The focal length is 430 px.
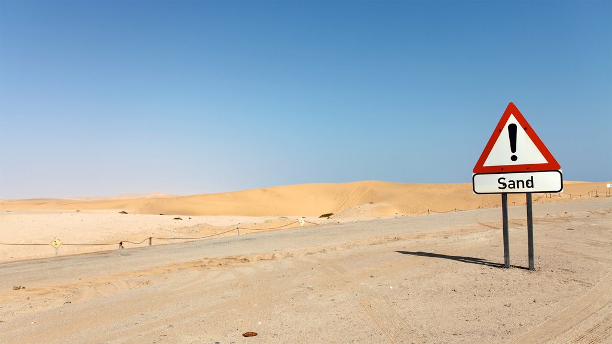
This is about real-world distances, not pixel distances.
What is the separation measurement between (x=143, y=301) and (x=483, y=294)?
4.75 meters

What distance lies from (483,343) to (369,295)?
1.98m

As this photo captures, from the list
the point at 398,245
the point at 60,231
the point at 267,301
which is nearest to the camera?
the point at 267,301

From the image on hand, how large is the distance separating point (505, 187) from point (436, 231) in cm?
927

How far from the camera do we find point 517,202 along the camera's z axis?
154 ft

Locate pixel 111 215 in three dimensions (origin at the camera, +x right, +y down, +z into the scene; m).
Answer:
(-17.71, 4.00, 38.91)

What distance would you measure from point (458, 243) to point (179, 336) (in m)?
7.93

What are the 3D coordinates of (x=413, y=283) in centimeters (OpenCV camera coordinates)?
(160, 167, 636)

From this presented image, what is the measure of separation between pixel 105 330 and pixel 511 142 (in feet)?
21.8

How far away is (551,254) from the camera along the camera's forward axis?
28.5ft

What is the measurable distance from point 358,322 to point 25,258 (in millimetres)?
17354

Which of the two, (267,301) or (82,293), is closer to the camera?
(267,301)

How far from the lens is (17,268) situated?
12.5 metres

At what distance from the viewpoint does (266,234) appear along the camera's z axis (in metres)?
20.8

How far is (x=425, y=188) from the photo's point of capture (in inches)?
2854

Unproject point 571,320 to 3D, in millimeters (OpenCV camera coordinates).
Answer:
(2859, 1602, 4609)

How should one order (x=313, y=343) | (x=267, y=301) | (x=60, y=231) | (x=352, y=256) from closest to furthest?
1. (x=313, y=343)
2. (x=267, y=301)
3. (x=352, y=256)
4. (x=60, y=231)

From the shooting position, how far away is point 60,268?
39.1 feet

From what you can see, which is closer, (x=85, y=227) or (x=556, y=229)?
(x=556, y=229)

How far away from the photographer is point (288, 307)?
5.40 meters

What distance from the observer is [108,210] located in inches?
2899

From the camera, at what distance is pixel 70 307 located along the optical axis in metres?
6.15

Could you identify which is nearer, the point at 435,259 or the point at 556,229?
the point at 435,259
